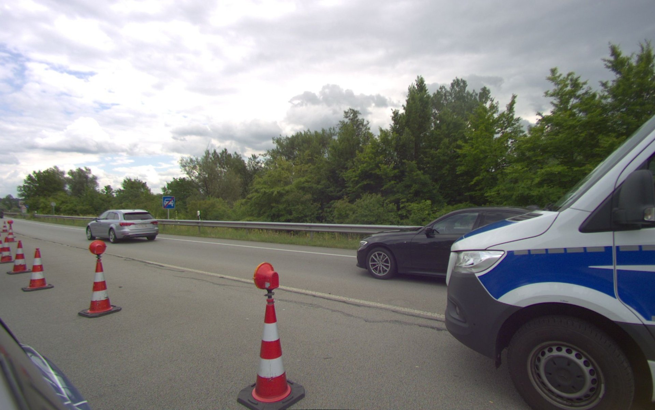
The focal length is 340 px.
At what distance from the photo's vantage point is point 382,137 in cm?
1802

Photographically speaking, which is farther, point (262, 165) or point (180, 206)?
point (262, 165)

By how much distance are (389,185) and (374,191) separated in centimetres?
256

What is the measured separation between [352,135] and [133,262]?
1452cm

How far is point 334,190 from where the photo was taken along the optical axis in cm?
2104

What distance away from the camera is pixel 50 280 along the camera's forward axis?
23.1ft

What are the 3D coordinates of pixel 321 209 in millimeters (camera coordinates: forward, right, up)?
(23221, -94, -395)

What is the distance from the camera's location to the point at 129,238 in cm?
1387

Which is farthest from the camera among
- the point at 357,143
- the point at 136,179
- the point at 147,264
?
the point at 136,179

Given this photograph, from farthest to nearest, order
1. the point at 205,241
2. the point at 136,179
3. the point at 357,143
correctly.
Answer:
the point at 136,179 > the point at 357,143 > the point at 205,241

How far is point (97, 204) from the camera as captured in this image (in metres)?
61.4

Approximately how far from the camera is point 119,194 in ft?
194

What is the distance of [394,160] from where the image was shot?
1876cm

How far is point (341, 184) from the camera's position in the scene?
22.3 metres

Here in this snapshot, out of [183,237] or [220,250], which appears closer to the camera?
[220,250]

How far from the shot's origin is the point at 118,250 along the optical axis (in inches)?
495

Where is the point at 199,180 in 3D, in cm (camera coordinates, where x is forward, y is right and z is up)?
(4976, -1791, 331)

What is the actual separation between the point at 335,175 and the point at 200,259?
13.8 meters

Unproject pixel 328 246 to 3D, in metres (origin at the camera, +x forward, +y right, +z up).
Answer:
(12.11, 0.23, -1.47)

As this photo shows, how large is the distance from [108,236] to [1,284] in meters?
8.80

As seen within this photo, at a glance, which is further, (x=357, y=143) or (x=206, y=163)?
(x=206, y=163)

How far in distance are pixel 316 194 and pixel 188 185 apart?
35894 millimetres

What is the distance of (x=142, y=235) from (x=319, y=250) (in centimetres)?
773
